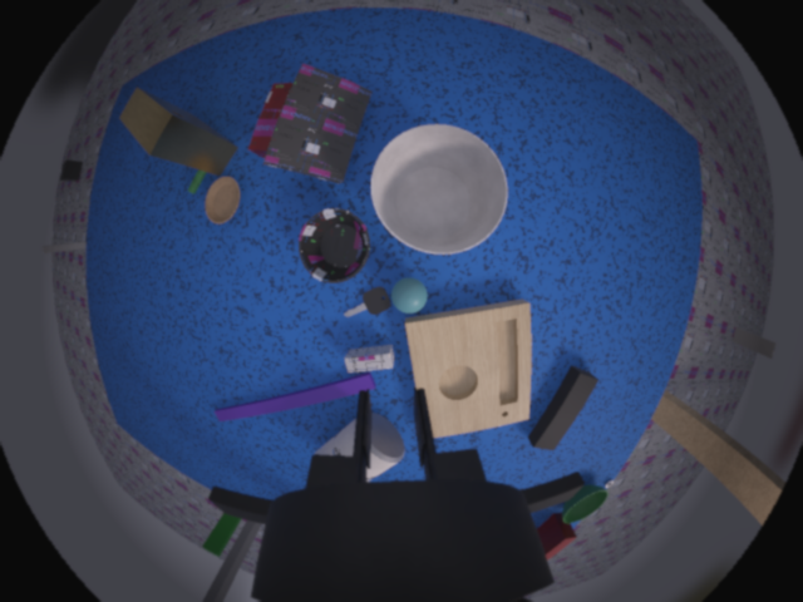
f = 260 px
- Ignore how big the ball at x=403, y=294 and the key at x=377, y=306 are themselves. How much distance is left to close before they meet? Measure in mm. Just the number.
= 9
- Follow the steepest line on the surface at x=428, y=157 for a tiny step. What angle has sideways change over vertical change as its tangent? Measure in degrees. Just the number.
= 18
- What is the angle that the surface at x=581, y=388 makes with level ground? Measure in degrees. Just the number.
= 1
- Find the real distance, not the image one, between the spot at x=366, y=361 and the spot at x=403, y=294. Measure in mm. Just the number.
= 85
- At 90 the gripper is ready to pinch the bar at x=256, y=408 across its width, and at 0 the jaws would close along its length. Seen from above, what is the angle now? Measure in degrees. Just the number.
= 19
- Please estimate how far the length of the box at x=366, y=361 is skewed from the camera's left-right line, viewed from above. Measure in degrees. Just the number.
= 9
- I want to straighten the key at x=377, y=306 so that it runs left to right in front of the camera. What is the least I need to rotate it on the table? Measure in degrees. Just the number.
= 24
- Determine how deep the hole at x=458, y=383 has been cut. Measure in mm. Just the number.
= 12
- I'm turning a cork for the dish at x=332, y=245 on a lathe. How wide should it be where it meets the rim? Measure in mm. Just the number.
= 70
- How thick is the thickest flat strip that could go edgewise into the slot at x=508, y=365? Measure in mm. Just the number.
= 24
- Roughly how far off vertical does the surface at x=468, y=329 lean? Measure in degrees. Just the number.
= 90
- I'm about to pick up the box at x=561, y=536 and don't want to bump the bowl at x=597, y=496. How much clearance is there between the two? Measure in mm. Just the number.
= 10
